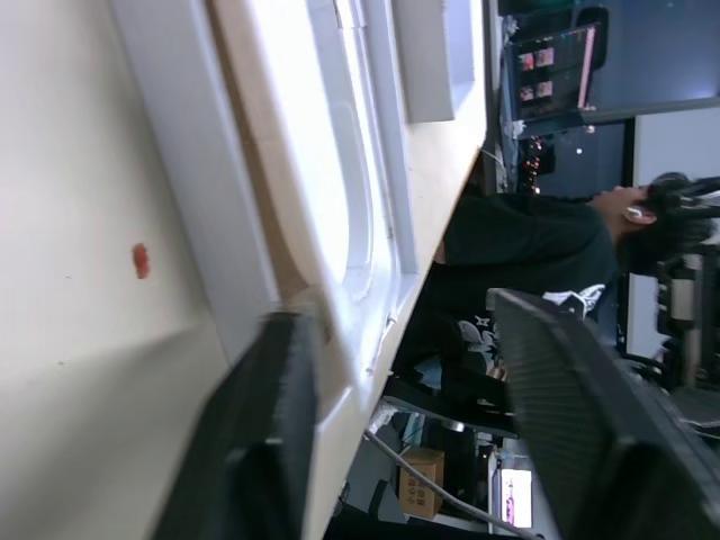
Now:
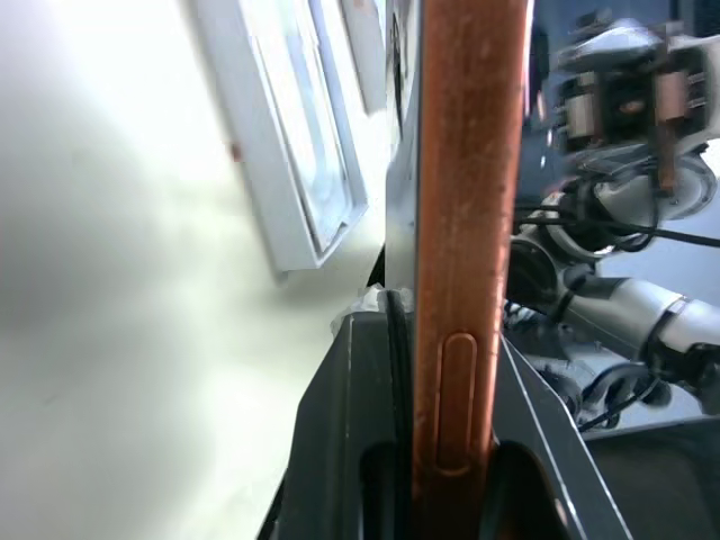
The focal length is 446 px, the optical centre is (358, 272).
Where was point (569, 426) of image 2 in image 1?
on the gripper
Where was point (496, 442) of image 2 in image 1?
on the gripper
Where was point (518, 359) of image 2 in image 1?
on the gripper
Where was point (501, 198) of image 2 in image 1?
moved
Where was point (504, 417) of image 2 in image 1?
on the gripper
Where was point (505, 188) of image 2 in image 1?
moved
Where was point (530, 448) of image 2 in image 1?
on the gripper
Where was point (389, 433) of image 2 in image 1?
on the gripper
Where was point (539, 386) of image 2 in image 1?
on the gripper
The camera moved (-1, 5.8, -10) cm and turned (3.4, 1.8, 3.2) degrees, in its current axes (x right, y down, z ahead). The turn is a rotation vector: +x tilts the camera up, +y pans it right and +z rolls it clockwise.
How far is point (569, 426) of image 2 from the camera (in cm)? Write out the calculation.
Match in image 1: it moves with the camera, so can't triangulate
Depth: about 6.6 cm
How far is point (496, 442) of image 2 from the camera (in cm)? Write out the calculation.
Match in image 1: it moves with the camera, so can't triangulate
Depth: about 6.0 cm
